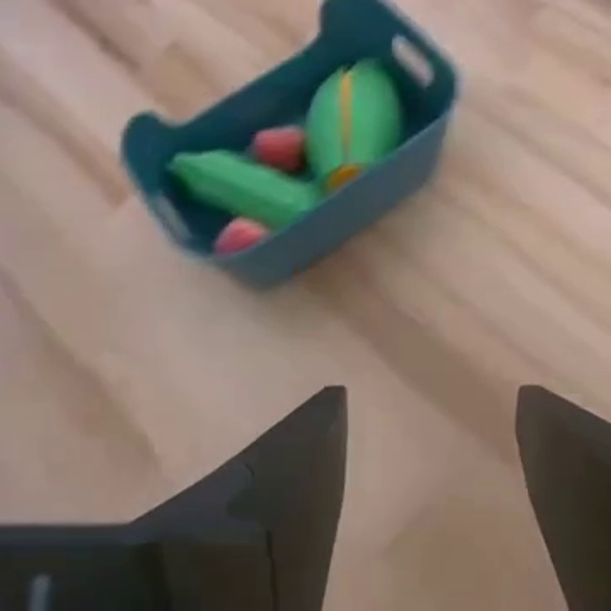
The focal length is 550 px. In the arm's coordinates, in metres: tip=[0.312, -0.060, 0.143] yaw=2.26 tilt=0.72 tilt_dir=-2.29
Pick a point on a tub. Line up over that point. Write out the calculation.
Tub: pixel (294, 143)
Where the gripper would land: (457, 466)
Offset right in the picture ≈ -0.084 m
Offset up in the picture ≈ 0.174 m
Picture right, in the arm's axes = (cos(yaw), sin(yaw)) = (cos(2.26), sin(2.26)) = (-0.636, 0.772)
Picture up, in the arm's axes = (-sin(yaw), cos(yaw)) = (-0.772, -0.636)
Move = offset right * picture right + offset up * picture up = -0.084 * (-0.636, 0.772) + 0.174 * (-0.772, -0.636) = (-0.081, -0.176) m
Target = tip + move = (0.312, -0.060) + (-0.081, -0.176) = (0.231, -0.236) m
Distance to move = sqrt((-0.081)^2 + (-0.176)^2) = 0.194 m
Lined up before moving (within 0.02 m)? 0.194 >= 0.02, so no
